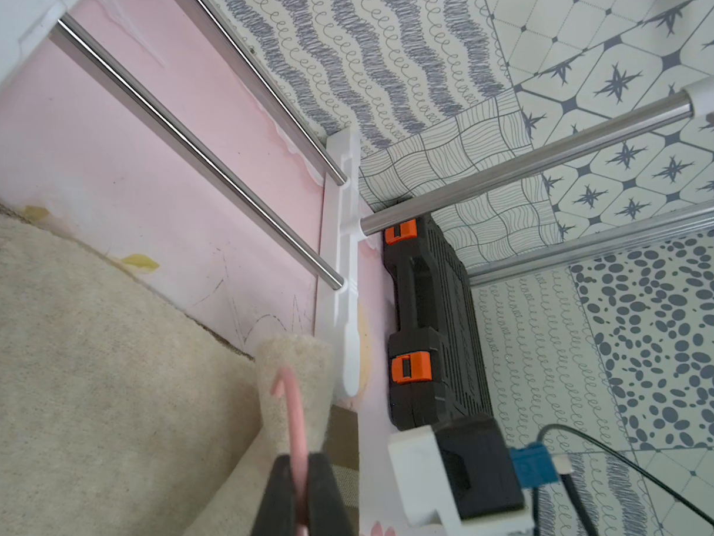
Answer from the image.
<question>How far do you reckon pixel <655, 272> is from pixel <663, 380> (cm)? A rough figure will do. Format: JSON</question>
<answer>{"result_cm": 18}</answer>
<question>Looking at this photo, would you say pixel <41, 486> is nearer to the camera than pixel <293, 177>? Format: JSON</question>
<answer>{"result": true}</answer>
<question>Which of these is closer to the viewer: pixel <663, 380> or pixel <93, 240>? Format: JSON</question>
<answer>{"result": "pixel <93, 240>"}</answer>
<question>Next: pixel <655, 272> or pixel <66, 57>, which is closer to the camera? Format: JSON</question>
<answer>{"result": "pixel <66, 57>"}</answer>
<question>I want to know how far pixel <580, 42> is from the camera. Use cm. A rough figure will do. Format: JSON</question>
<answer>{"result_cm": 53}</answer>
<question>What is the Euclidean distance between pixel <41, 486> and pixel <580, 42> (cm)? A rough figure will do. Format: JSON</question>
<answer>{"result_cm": 66}</answer>
